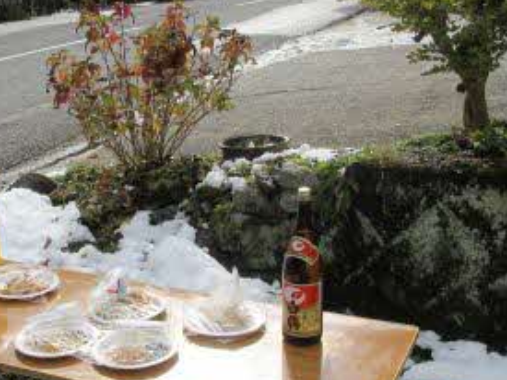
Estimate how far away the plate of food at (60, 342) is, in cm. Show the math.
Opposite edges: (13, 344), (95, 339)
Real size ≈ 29.3 cm
Size in pixels = sqrt((95 - 13)^2 + (344 - 339)^2) = 82 px
Focal length ≈ 770 px
Depth = focal length * real size / size in pixels = 770 * 29.3 / 82 = 275.1 cm
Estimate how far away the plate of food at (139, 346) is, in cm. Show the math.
Opposite edges: (91, 351), (176, 351)
Real size ≈ 29.1 cm
Size in pixels = 176 - 91 = 85 px
Depth = focal length * real size / size in pixels = 770 * 29.1 / 85 = 263.6 cm
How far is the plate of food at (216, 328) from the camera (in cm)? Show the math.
Opposite edges: (182, 322), (266, 322)
Real size ≈ 30.4 cm
Size in pixels = 266 - 182 = 84 px
Depth = focal length * real size / size in pixels = 770 * 30.4 / 84 = 278.7 cm
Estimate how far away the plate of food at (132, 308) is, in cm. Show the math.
Opposite edges: (88, 312), (165, 302)
Real size ≈ 29.7 cm
Size in pixels = sqrt((165 - 88)^2 + (312 - 302)^2) = 78 px
Depth = focal length * real size / size in pixels = 770 * 29.7 / 78 = 293.2 cm
